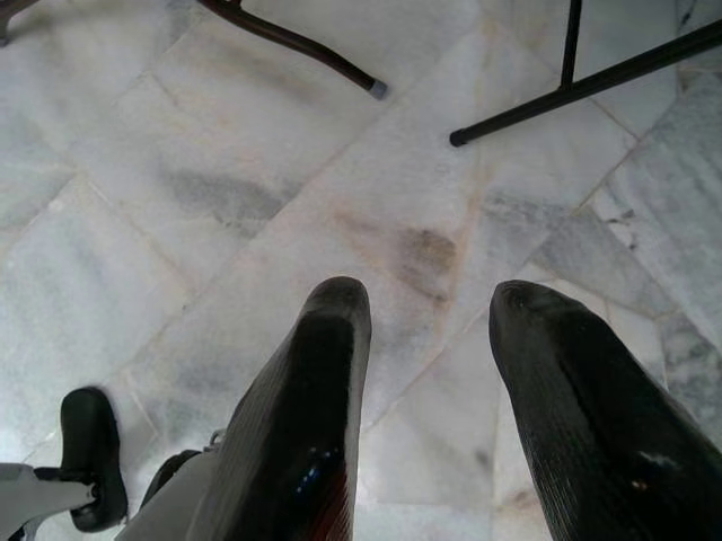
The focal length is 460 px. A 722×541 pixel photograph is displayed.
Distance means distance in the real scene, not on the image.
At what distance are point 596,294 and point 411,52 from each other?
477 millimetres

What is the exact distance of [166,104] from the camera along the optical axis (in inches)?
28.38

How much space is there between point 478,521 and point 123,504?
19.53 inches

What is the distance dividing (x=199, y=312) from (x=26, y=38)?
54.4 centimetres

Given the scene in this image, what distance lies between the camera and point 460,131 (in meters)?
0.685

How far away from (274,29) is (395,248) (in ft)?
1.133

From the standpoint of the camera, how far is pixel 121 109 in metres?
0.722

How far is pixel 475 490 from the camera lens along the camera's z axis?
643mm

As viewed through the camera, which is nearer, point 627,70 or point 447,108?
point 627,70

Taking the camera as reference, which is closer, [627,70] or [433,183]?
[627,70]

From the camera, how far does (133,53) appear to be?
0.734 meters

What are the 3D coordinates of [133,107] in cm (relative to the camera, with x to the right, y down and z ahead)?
(-36.2, -25.7, 72.2)

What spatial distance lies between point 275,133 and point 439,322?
0.387 metres

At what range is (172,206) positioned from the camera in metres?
0.698

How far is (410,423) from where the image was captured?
2.153 feet

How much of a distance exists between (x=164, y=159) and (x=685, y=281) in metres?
0.823

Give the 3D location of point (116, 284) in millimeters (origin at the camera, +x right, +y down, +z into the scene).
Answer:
(-367, 24, 683)

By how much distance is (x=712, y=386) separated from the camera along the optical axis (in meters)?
0.667

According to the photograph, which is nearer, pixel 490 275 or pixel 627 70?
pixel 627 70

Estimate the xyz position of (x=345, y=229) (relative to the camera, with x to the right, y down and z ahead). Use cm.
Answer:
(-2.2, -5.9, 69.2)

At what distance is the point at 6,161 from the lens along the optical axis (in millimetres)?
716
